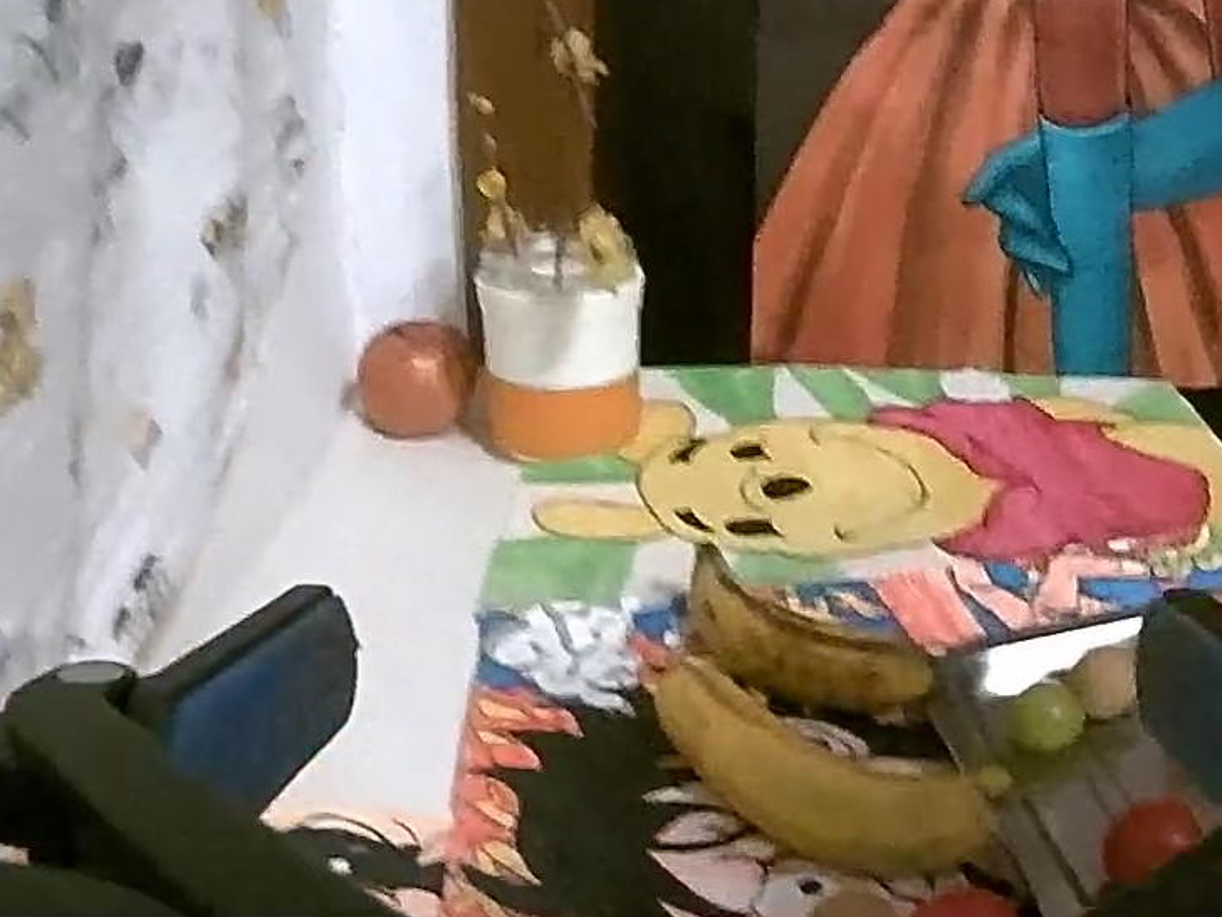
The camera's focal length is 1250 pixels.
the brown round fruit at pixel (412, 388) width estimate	6.2 cm
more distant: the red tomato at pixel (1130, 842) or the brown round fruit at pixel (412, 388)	the brown round fruit
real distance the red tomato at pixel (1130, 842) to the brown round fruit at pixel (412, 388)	43.3 cm
